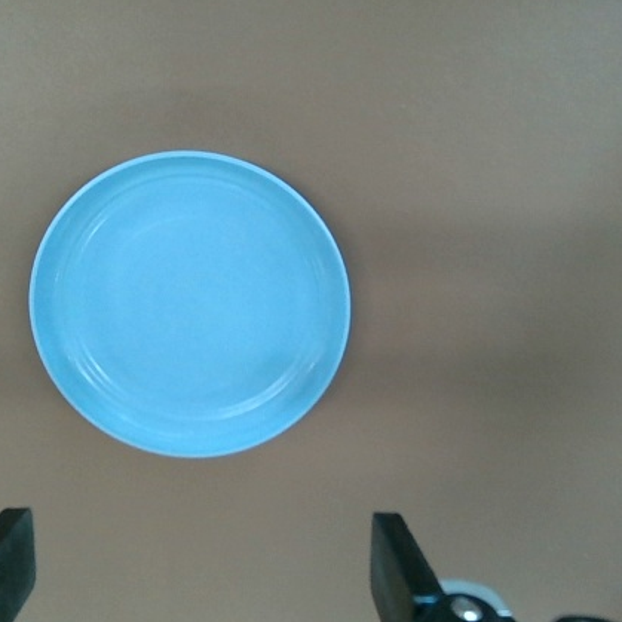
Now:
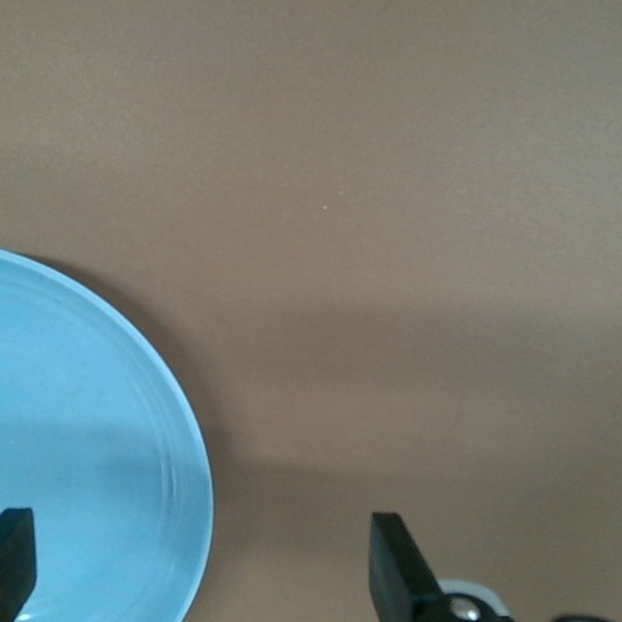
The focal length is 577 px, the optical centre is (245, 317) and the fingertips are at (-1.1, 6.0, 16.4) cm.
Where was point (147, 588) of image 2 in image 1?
[300, 372]
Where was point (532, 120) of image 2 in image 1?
[537, 30]
